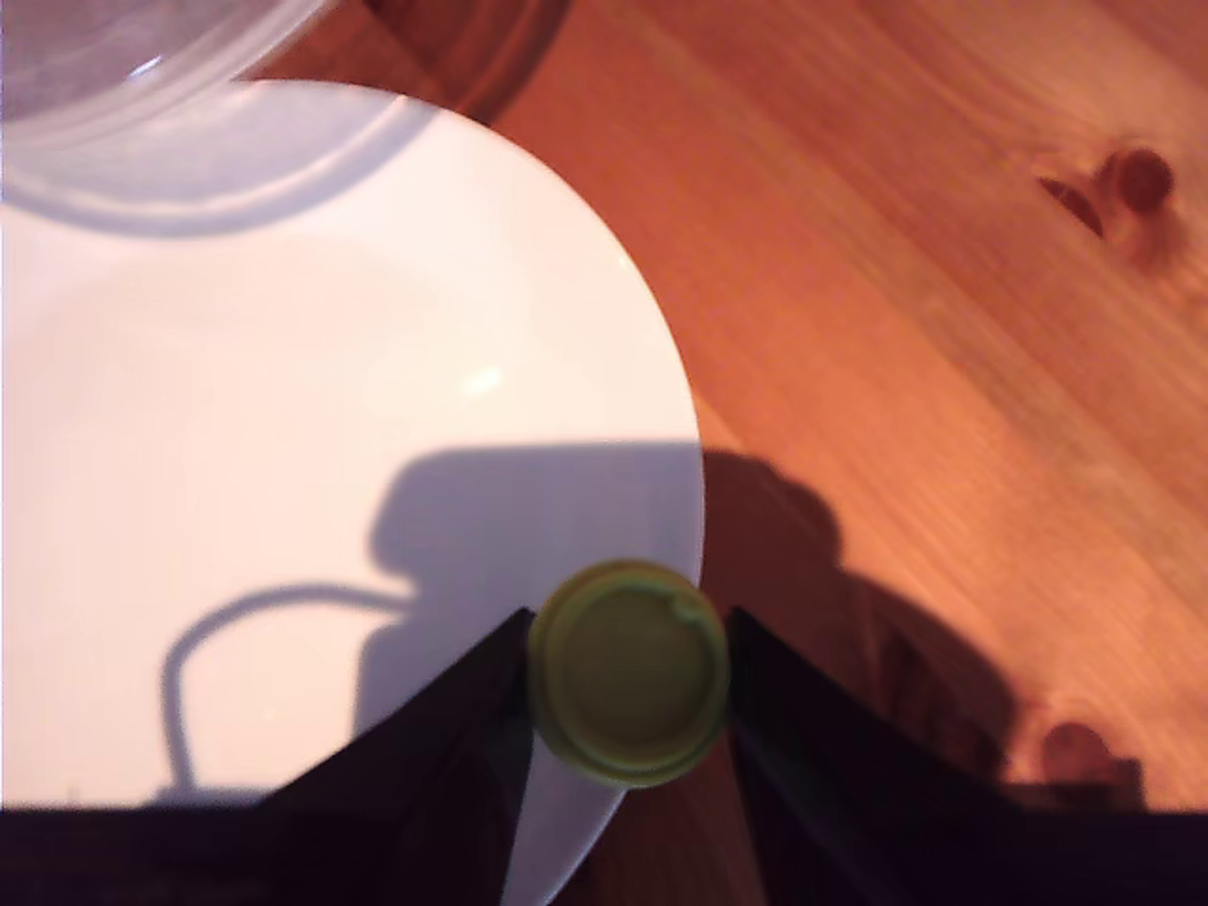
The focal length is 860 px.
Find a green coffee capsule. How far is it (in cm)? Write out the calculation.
Pixel: (629, 671)
Endpoints: (628, 559), (628, 788)
Size in pixels = 788 - 559 = 229 px
Physical size ~ 3.0 cm
Distance from the camera = focal length * physical size / size in pixels = 860 * 3.0 / 229 = 11.3 cm
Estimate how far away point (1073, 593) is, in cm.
17.0
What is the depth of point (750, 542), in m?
0.178
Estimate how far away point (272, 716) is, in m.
0.167
